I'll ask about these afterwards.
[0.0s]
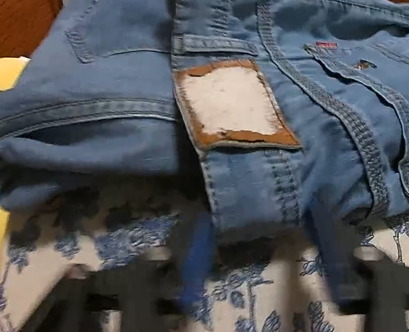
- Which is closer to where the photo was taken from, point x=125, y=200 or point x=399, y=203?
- Point x=399, y=203.
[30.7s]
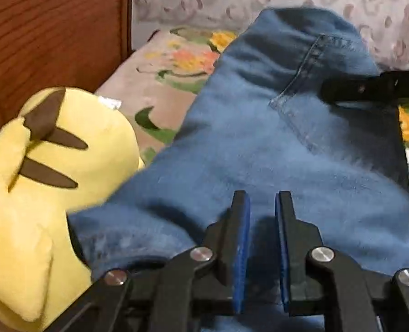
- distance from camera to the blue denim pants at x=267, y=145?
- 156 mm.
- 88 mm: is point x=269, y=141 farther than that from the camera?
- Yes.
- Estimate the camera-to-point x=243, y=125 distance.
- 164 mm.
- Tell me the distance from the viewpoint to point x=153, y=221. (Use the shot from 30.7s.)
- 129 mm.
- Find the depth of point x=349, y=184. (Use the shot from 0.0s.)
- 118 mm.
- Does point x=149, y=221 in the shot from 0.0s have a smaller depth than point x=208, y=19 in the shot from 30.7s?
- Yes.
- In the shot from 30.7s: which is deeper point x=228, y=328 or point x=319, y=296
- Point x=228, y=328.
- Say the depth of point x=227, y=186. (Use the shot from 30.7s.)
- 143 mm.
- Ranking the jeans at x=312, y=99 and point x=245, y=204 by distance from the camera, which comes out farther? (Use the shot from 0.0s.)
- The jeans at x=312, y=99.
